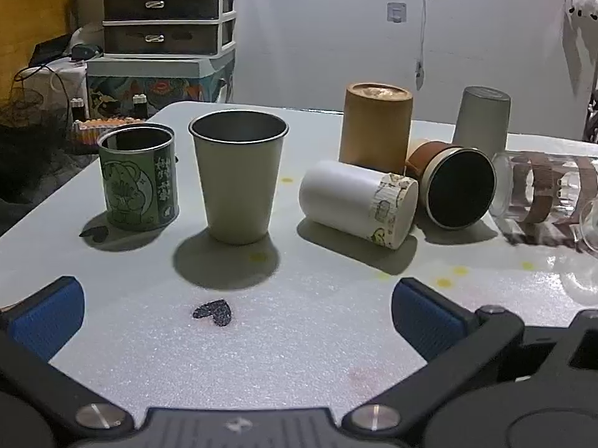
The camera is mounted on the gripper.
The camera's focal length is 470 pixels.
Given that the white cup seen at <365, 203> won't move, must the brown cup seen at <455, 178> go left or right to reach it?
left
Is the width of the white cup seen at <365, 203> too great for fingers that open to 1 inch?
yep
For the tall brown canister to reach the white cup seen at <365, 203>, which vertical direction in the image does it need to move?
down
The brown cup seen at <455, 178> stays where it is. Does the tall brown canister need to move up or down in the image to get there?
down
